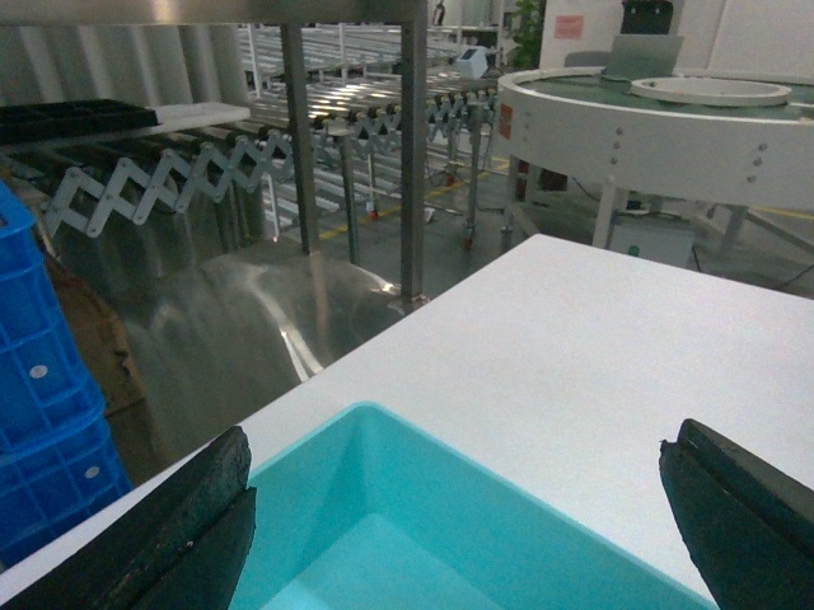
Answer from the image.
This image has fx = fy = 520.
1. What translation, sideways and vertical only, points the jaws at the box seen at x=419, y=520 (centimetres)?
0.8 centimeters to the left; 22.1 centimeters down
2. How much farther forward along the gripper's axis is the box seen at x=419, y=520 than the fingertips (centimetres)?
15.2 centimeters
